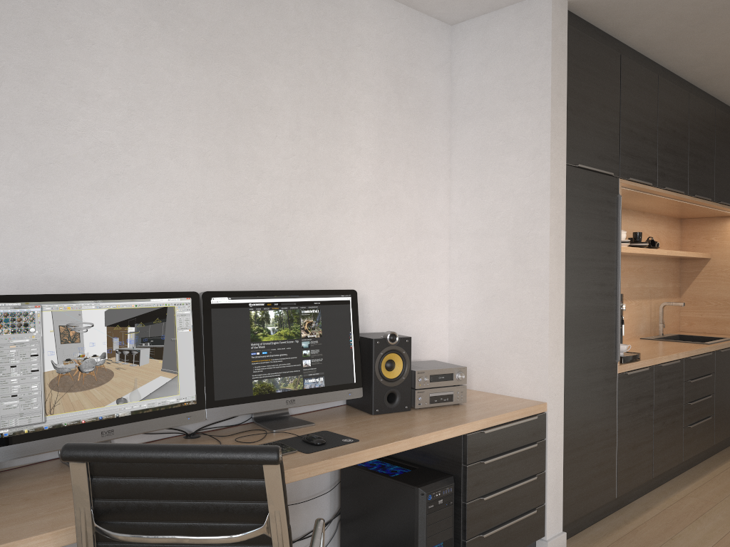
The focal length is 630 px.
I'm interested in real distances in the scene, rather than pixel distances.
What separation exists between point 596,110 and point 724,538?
2321 mm

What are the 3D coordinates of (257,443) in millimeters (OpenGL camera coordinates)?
(-379, -601, -2236)

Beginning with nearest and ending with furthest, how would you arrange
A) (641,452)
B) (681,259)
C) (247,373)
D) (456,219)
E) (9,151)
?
(9,151)
(247,373)
(456,219)
(641,452)
(681,259)

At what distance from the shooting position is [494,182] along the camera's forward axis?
322cm

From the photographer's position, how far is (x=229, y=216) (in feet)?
8.11

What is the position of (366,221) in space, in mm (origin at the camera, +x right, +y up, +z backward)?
(5, 244, -2986)

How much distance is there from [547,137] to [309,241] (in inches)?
49.0

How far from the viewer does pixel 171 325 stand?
85.7 inches

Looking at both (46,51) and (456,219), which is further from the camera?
(456,219)

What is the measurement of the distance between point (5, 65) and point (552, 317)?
7.93 ft

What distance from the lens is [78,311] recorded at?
6.37ft

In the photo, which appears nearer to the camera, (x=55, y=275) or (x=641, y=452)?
(x=55, y=275)

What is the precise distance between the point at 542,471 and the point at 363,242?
1374 millimetres

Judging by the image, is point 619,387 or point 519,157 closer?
point 519,157

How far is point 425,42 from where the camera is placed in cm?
328

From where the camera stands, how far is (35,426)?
1815 millimetres

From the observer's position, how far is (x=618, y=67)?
3.50 metres

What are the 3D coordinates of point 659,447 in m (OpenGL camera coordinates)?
(1.83, -1.08, -3.93)

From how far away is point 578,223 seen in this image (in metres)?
3.19

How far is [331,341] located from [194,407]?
645mm

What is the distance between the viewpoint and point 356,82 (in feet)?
9.64

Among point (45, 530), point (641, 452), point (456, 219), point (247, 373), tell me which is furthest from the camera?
point (641, 452)

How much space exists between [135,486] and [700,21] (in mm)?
3484
